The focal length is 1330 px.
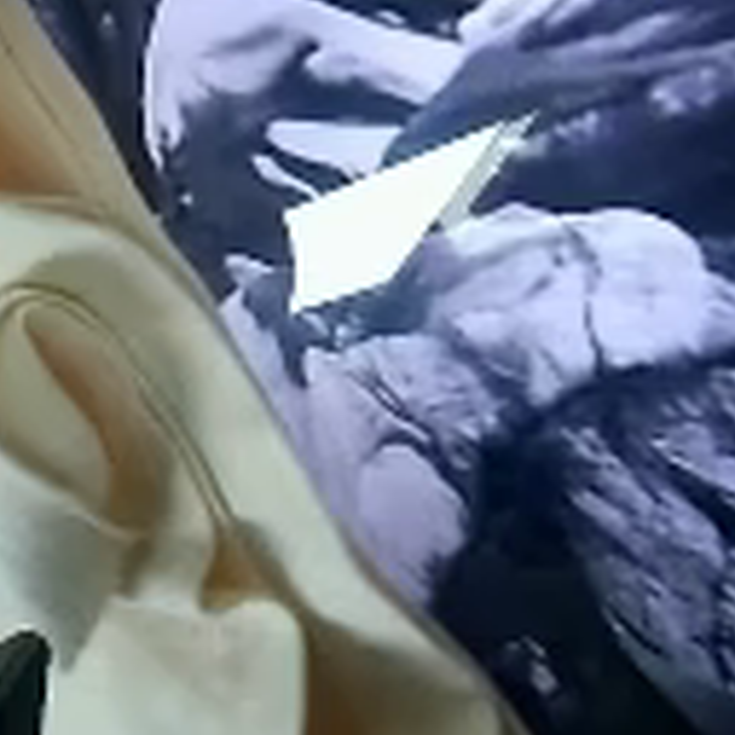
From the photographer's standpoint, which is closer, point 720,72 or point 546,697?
point 720,72

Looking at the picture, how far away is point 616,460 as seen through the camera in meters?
0.179

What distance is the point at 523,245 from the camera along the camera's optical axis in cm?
17.1

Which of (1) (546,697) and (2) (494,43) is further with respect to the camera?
(1) (546,697)

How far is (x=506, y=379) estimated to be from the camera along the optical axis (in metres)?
0.181

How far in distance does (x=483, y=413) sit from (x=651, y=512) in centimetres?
2.6

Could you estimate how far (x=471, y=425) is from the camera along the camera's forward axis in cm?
18.8

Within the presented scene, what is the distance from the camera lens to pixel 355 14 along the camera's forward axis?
0.548ft

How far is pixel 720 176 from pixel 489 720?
92 millimetres

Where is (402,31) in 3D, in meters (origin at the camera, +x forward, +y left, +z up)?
(0.165, -0.004, 0.040)

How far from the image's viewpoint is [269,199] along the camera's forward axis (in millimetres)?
186

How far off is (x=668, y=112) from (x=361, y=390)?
0.062 m

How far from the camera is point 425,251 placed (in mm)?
178

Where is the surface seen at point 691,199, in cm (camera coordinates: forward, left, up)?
(15.7, -3.7, 1.9)

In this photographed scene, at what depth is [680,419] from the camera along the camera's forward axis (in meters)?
0.171

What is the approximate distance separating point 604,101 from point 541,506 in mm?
59

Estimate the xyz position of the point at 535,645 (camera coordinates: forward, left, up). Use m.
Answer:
(0.202, -0.026, -0.043)

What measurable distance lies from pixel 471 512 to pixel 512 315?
0.034 metres

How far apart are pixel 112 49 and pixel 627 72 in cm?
7.3

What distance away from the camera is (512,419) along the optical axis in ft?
0.604
